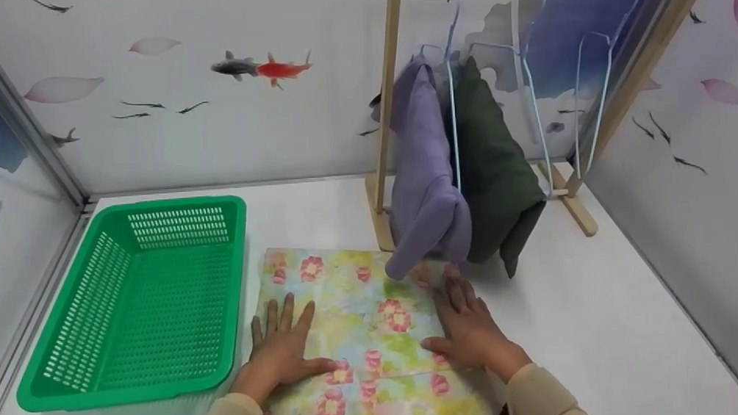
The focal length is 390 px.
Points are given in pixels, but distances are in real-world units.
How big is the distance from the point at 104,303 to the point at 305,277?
336 millimetres

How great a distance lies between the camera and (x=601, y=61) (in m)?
0.841

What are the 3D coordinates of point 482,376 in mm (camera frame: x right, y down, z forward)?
(170, 255, 603)

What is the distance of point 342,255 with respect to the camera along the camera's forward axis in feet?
2.440

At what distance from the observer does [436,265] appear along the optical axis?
0.730m

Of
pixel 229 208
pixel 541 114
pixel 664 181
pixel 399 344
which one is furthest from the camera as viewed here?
pixel 541 114

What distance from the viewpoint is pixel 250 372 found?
50.1 centimetres

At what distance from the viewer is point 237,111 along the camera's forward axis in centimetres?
80.2

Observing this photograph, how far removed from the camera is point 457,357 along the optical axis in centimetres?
58.8

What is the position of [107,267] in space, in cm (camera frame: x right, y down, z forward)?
(-45.4, 10.5, 66.0)

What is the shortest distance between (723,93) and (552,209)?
33.7 cm

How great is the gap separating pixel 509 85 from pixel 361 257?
0.492 meters

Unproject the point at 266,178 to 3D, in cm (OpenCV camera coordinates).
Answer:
(-24.9, -7.1, 93.6)

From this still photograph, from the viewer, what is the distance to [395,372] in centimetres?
60.6

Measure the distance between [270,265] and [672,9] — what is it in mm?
755

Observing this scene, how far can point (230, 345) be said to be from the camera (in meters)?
0.528

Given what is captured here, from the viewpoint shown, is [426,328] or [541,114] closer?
[426,328]

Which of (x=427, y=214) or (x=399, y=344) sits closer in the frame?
(x=427, y=214)

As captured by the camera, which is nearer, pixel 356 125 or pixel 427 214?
pixel 427 214

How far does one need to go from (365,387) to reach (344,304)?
0.143 metres

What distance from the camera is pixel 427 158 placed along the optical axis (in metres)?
0.609

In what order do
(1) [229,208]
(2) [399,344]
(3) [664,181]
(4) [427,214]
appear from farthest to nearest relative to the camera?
(3) [664,181] → (1) [229,208] → (2) [399,344] → (4) [427,214]

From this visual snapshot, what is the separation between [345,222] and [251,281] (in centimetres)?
22.5
